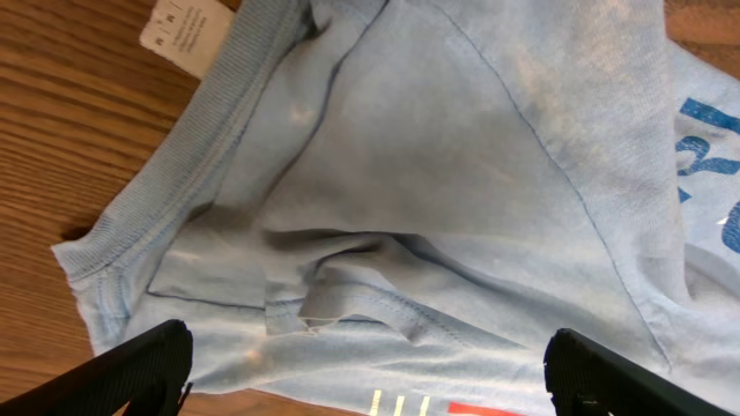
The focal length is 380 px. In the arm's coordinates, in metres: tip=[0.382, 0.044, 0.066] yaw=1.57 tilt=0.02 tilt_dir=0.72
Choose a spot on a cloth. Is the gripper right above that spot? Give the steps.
Cloth: pixel (435, 186)
Spot straight below the gripper: (367, 212)
Gap right in the picture ≈ 0.025 m
Gap up in the picture ≈ 0.016 m
Picture right, in the arm's axes = (cos(yaw), sin(yaw)) = (cos(1.57), sin(1.57)) = (0.001, 1.000)
Picture up, in the arm's axes = (-sin(yaw), cos(yaw)) = (-1.000, 0.001)
Move = gap right × picture right + gap up × picture up = 0.025 × (0.001, 1.000) + 0.016 × (-1.000, 0.001) = (-0.016, 0.025) m
Target = tip + move = (0.382, 0.044) + (-0.016, 0.025) = (0.366, 0.069) m
Length of the move = √((-0.016)² + 0.025²) = 0.030 m
Lined up (within 0.02 m)? 0.030 ≥ 0.02, so no
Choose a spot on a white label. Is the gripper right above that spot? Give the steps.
White label: pixel (183, 35)
Spot straight below the gripper: (367, 212)
Gap right in the picture ≈ -0.064 m
Gap up in the picture ≈ 0.068 m
Picture right, in the arm's axes = (cos(yaw), sin(yaw)) = (cos(1.57), sin(1.57)) = (0.001, 1.000)
Picture up, in the arm's axes = (-sin(yaw), cos(yaw)) = (-1.000, 0.001)
Move = gap right × picture right + gap up × picture up = -0.064 × (0.001, 1.000) + 0.068 × (-1.000, 0.001) = (-0.068, -0.064) m
Target = tip + move = (0.382, 0.044) + (-0.068, -0.064) = (0.314, -0.020) m
Length of the move = √((-0.068)² + (-0.064)²) = 0.093 m
Lined up (within 0.02 m)? 0.093 ≥ 0.02, so no
